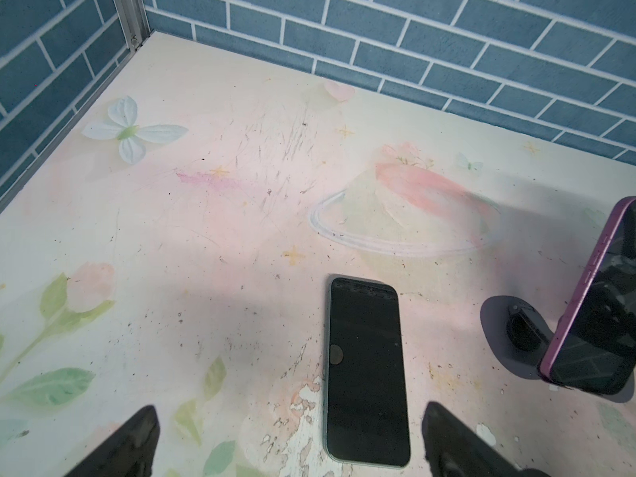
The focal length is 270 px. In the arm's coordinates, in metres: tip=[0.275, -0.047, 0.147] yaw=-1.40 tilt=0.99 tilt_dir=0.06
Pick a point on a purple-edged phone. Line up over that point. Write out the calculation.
Purple-edged phone: at (599, 323)
Where the gripper would land: (255, 420)
Offset right in the image ~ 0.262 m
Offset up in the image ~ 0.061 m
Image right, in the arm's axes = (cos(yaw), sin(yaw)) = (cos(-1.40), sin(-1.40)) = (0.170, -0.985)
Image up, in the arm's axes = (-sin(yaw), cos(yaw)) = (0.985, 0.170)
Move = offset right * image right + offset up * image up = 0.262 * (0.170, -0.985) + 0.061 * (0.985, 0.170) = (0.105, -0.248) m
Goal = tip + move = (0.275, -0.047) + (0.105, -0.248) = (0.380, -0.295) m
Length of the move = sqrt(0.105**2 + (-0.248)**2) = 0.269 m
Lined up before moving (within 0.02 m)? 0.269 >= 0.02, so no
